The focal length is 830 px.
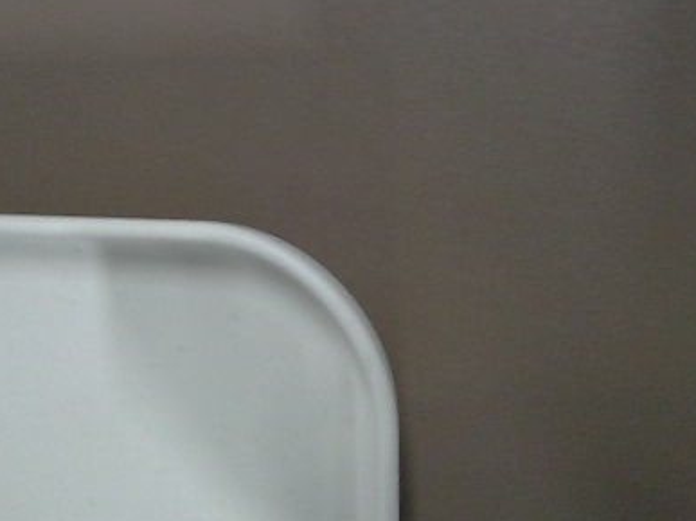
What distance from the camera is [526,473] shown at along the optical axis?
20.8cm

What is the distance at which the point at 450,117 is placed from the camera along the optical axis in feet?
0.636

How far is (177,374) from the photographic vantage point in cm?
19.7

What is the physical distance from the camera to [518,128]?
0.191m

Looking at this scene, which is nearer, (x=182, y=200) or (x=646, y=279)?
(x=646, y=279)

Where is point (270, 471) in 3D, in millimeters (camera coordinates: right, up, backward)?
(-18, -49, -196)

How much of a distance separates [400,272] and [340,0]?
67 mm

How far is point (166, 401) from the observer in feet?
0.642

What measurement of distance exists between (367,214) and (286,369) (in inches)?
1.66

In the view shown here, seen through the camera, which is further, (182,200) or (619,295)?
(182,200)

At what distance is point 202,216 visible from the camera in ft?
0.703

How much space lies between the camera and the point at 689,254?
18.7cm

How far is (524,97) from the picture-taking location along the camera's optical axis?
0.189m

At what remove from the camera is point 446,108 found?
19.4cm

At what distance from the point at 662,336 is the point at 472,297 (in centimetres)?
4.3

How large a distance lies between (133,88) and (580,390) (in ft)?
0.437

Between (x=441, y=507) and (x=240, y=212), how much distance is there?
90 mm

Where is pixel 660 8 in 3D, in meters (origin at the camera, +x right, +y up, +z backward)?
(0.067, 0.054, -0.177)

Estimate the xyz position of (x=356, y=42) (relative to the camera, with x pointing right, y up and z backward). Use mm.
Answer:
(2, 52, -195)
